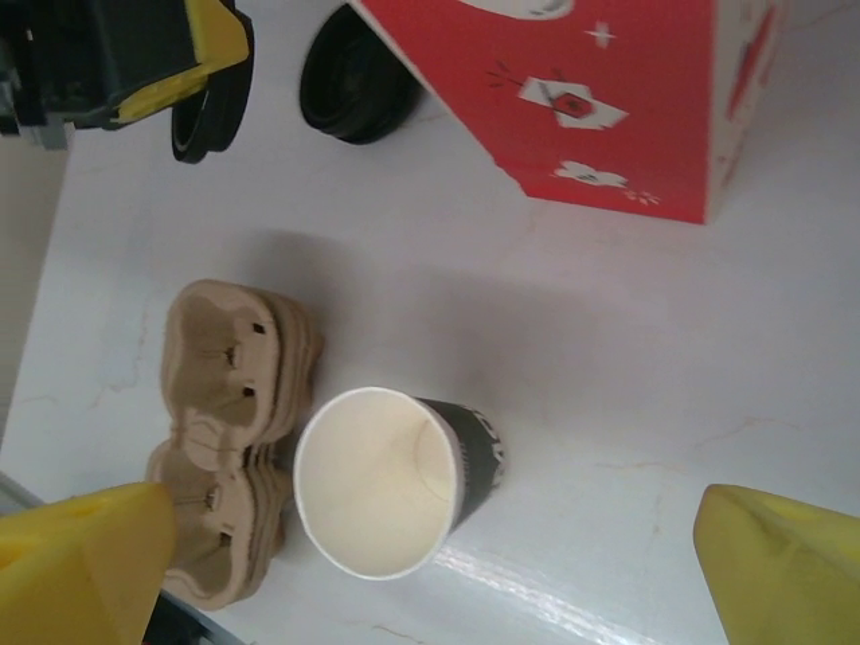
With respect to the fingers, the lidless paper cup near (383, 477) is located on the left.
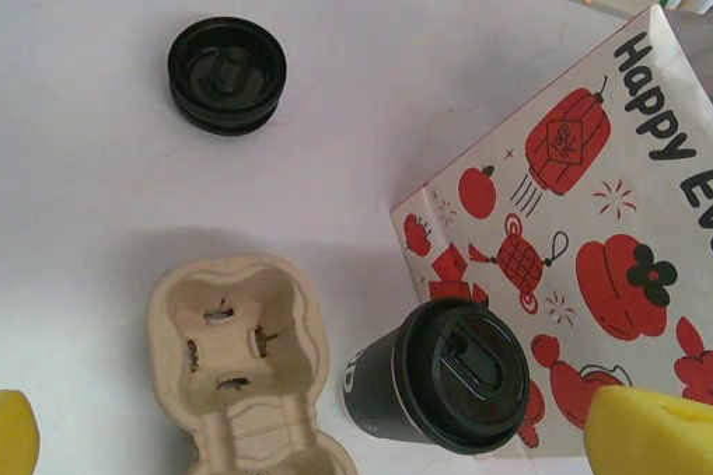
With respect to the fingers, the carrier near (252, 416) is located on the left.
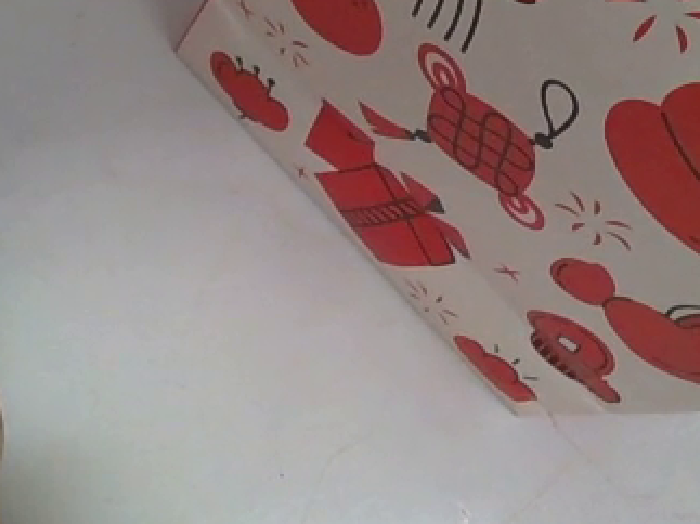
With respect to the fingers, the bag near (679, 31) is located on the right.
